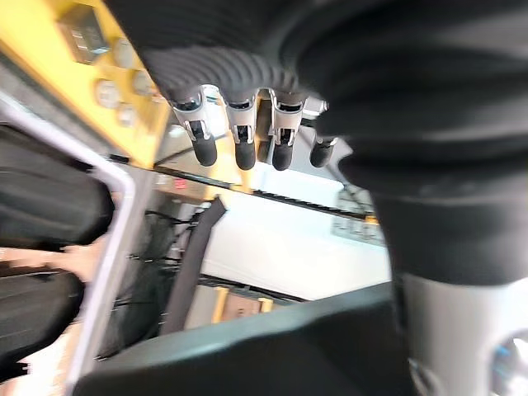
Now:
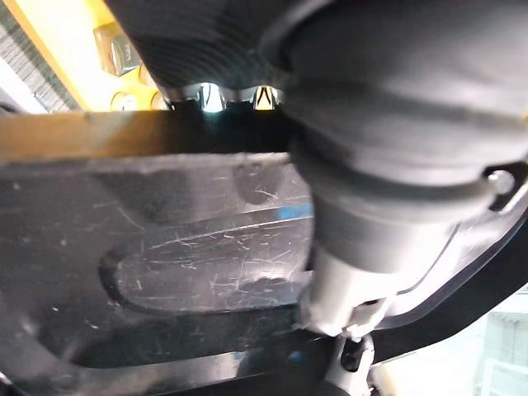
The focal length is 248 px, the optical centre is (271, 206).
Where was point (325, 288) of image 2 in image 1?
moved
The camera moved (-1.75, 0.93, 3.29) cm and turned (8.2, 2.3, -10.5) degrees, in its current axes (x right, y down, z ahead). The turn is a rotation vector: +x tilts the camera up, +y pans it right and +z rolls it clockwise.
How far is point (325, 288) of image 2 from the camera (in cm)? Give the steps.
In image 1: it moved, so can't triangulate
Depth: about 10.7 cm
